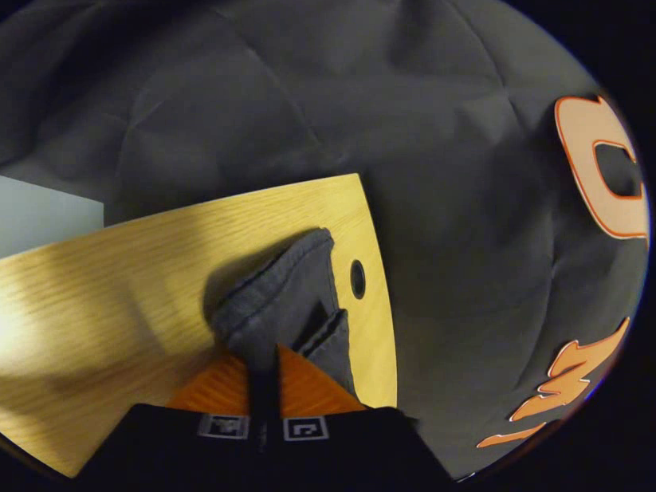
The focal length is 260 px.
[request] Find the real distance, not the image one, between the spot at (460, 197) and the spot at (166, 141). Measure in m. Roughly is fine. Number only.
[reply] 0.58
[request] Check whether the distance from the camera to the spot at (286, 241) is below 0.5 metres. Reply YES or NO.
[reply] YES.
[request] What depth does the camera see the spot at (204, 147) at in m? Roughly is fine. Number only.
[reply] 0.42
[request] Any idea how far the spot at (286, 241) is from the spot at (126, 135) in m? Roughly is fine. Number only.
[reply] 0.48
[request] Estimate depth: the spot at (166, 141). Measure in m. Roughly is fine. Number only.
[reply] 0.39
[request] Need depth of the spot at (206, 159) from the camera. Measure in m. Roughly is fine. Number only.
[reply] 0.44
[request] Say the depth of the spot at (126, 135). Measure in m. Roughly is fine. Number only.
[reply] 0.36
